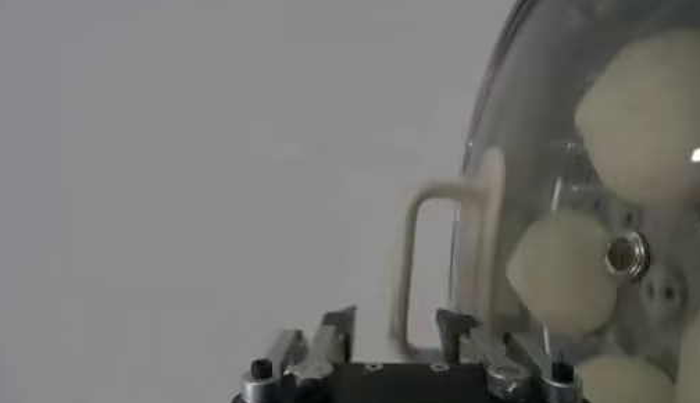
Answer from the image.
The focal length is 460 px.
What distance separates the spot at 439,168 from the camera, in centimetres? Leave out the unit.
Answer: 58.6
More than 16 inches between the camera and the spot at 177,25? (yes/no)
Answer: Yes.
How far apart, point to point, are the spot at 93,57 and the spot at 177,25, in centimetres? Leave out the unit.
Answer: 10.6
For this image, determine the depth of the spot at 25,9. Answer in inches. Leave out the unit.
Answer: 22.2
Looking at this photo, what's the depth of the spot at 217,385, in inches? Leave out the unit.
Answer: 21.9
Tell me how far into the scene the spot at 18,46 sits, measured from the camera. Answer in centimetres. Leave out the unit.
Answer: 56.3
